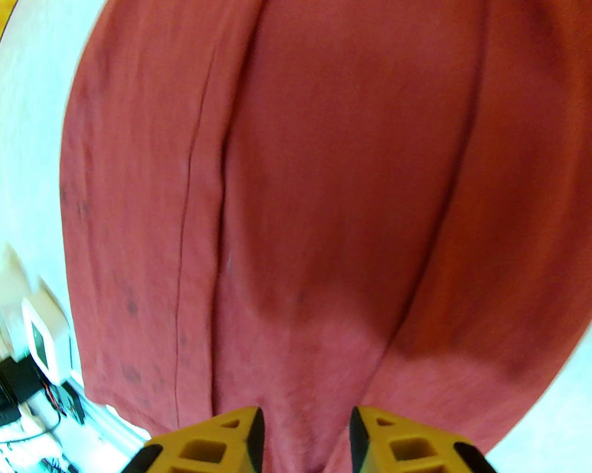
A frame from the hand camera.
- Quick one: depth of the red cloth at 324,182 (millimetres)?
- approximately 112 millimetres
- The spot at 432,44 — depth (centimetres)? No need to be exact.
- approximately 9 centimetres
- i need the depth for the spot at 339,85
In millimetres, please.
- approximately 103 millimetres
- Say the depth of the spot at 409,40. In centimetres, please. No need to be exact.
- approximately 9 centimetres
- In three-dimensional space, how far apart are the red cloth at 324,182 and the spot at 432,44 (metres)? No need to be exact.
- approximately 0.07 metres
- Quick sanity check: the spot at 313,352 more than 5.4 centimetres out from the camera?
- yes
